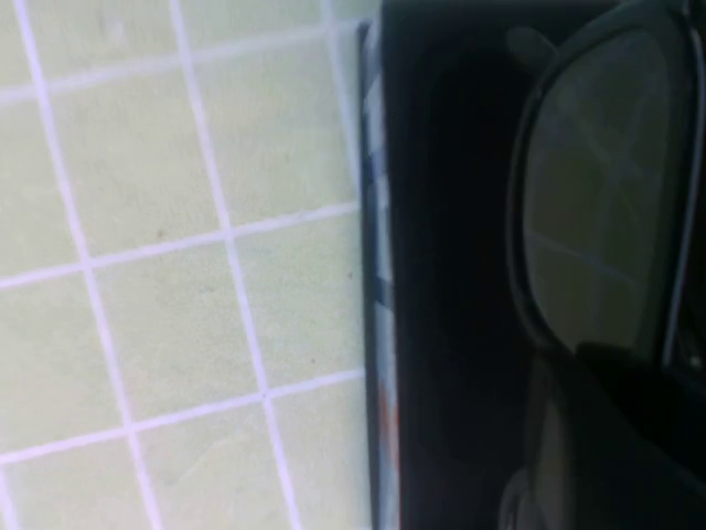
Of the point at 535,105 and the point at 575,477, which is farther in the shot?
the point at 535,105

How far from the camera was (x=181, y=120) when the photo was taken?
184 millimetres

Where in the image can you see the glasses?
(601, 199)

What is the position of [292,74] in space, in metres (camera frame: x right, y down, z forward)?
(-0.016, -0.056, 0.184)

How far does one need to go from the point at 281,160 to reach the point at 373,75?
3.4 centimetres

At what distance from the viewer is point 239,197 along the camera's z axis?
188mm

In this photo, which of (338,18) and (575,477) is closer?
(575,477)

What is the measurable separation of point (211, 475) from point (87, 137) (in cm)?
10.2

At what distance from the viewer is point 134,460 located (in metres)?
0.197

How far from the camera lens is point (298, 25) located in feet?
0.600

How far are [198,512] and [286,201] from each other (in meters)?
0.097

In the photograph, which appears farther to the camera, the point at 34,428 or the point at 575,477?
the point at 34,428

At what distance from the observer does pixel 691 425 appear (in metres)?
0.099

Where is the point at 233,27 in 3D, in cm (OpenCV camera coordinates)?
(-3.2, -6.8, 18.2)

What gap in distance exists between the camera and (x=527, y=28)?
0.586 ft

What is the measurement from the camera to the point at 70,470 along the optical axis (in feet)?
0.646

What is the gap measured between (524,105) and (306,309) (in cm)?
8.3

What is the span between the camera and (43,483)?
19.8 cm
